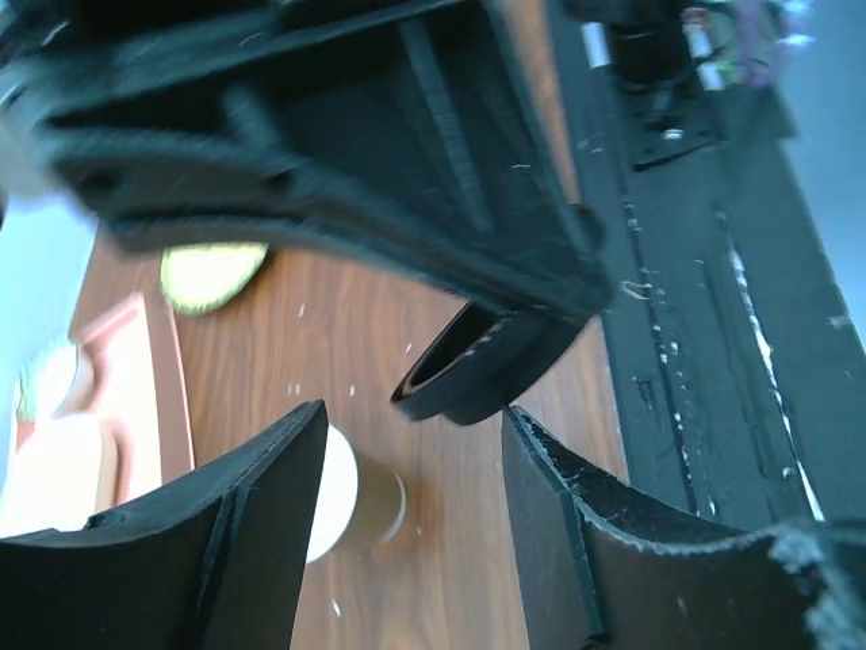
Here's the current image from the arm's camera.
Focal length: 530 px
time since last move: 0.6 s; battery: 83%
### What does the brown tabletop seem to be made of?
It seems to be made of wood, or something with a wood-grain finish.

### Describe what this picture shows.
Black gripper fingers reach over a brown wood-grain surface, with a dark mechanical part close to the camera and a few pale objects behind it.

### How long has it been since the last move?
0.6 seconds

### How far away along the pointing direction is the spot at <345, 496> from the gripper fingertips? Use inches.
Approx. 2.4 inches.

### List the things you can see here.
There are black gripper fingers, a dark mechanical part, a white rounded object, a pinkish tray with pale items in it, a yellow-green rounded object and a wood-grain surface.

